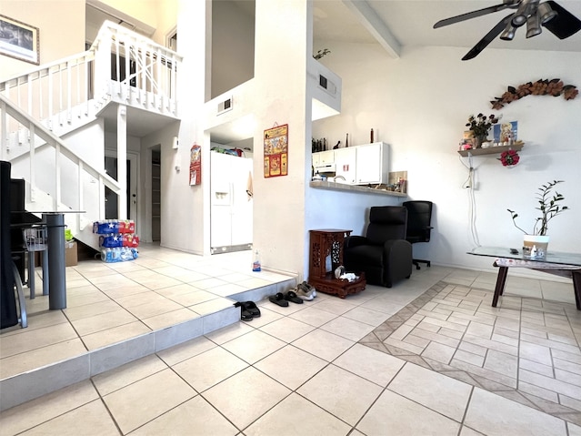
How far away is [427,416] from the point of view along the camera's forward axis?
3.73 feet

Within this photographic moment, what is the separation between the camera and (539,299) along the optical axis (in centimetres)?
277

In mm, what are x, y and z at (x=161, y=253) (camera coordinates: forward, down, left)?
(4550, 634, 2315)

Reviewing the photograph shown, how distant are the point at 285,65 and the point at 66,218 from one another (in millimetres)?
3801

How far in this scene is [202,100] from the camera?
446cm

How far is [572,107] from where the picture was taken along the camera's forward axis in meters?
3.49

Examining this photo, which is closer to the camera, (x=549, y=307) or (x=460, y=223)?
(x=549, y=307)

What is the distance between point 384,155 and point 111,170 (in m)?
5.90

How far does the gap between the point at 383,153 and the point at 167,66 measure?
14.7ft

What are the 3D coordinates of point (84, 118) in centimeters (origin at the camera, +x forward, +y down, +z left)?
(447, -174, 363)

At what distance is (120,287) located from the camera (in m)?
2.53

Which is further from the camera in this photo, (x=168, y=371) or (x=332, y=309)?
(x=332, y=309)

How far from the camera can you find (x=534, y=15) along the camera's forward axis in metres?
2.23

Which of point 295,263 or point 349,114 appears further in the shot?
point 349,114

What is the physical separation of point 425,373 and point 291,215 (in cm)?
200

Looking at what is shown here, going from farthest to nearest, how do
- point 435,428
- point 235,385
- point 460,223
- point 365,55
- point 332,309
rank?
point 365,55
point 460,223
point 332,309
point 235,385
point 435,428

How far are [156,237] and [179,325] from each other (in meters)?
5.45

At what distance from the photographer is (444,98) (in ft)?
14.8

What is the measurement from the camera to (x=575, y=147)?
3461 millimetres

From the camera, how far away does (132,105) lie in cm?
424

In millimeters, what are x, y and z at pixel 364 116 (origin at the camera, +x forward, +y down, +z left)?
(5599, -2249, -1624)

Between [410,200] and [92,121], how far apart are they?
20.0ft

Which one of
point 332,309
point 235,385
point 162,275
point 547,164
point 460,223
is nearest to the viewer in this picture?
point 235,385
